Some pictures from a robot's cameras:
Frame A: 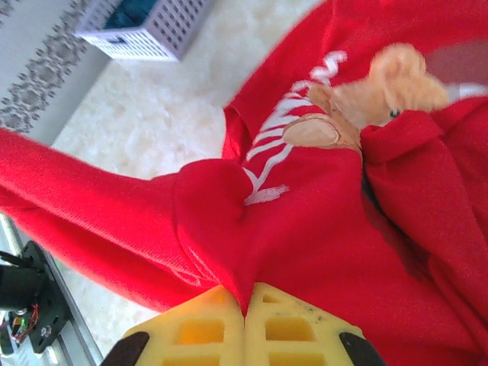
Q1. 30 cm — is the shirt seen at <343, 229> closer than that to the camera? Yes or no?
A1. yes

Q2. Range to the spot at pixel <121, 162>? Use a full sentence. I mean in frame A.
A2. From the lens, the spot at pixel <121, 162> is about 48.7 cm away.

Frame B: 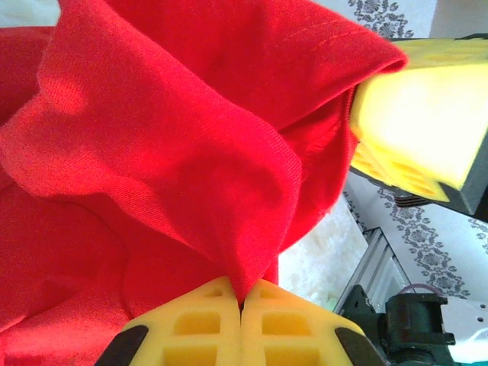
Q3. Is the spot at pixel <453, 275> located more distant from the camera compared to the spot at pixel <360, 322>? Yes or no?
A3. yes

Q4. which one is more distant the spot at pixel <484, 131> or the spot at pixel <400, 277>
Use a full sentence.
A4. Comparing the spot at pixel <484, 131> with the spot at pixel <400, 277>, the object at greater depth is the spot at pixel <400, 277>.

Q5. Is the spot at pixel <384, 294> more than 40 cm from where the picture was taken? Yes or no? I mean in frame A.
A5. no

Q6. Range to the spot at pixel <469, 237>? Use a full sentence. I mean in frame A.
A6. The picture puts the spot at pixel <469, 237> at a depth of 17.4 cm.

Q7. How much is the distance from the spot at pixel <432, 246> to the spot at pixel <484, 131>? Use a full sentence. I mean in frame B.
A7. A string stretched from the spot at pixel <432, 246> to the spot at pixel <484, 131> would measure 69.5 cm.

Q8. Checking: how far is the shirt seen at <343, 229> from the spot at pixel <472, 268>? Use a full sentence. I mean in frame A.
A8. The spot at pixel <472, 268> lies at a distance from the shirt seen at <343, 229> of about 7.9 cm.

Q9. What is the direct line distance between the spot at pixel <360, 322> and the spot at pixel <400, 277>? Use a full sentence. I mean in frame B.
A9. The distance from the spot at pixel <360, 322> to the spot at pixel <400, 277> is 31.2 cm.

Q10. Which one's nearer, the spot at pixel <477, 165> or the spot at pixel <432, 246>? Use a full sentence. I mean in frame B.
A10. The spot at pixel <477, 165> and the spot at pixel <432, 246> differ in depth, and the closer of them is the spot at pixel <477, 165>.

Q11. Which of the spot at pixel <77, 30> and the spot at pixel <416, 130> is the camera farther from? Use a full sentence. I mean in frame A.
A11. Between the spot at pixel <77, 30> and the spot at pixel <416, 130>, the more distant from the lens is the spot at pixel <77, 30>.

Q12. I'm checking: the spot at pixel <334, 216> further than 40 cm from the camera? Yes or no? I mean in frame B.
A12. yes

